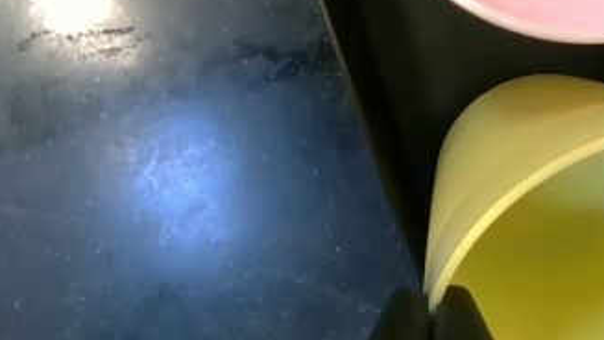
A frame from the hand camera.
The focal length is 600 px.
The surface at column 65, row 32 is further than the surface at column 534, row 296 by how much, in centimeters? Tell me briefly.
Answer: About 2.2 cm.
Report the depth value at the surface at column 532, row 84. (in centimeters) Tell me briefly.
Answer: Around 15.2 cm.
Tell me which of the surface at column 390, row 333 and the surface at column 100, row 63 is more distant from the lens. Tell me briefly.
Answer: Looks like the surface at column 100, row 63.
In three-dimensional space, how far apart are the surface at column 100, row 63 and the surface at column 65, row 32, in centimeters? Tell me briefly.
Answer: About 1.2 cm apart.
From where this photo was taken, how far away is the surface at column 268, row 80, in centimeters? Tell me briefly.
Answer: The camera is 17.2 cm from the surface at column 268, row 80.
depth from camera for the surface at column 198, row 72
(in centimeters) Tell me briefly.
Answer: It's roughly 17.2 cm from the lens.
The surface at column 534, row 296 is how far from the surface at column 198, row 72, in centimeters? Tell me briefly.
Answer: About 10.8 cm, straight-line.
